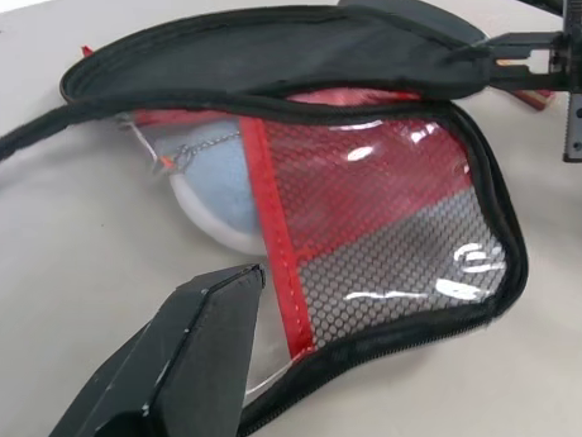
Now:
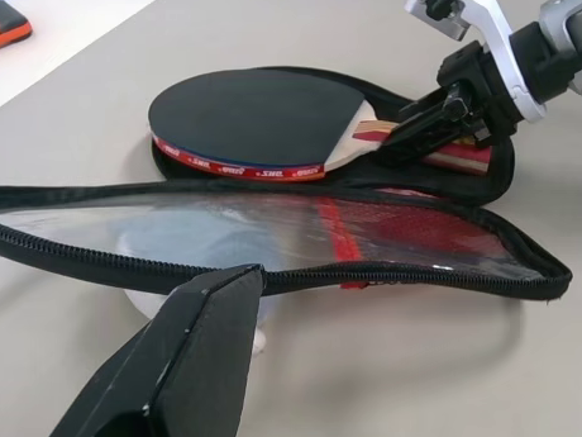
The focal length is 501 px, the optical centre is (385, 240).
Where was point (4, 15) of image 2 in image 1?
out of view
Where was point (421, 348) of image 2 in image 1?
hidden
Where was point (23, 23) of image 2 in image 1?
out of view
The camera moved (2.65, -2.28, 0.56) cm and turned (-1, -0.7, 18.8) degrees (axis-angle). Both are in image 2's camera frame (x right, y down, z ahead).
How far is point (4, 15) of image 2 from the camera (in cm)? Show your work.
In image 1: out of view, so can't triangulate
Estimated depth ≈ 54.2 cm
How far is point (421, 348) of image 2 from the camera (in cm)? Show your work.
In image 1: hidden, so can't triangulate
Estimated depth ≈ 25.8 cm
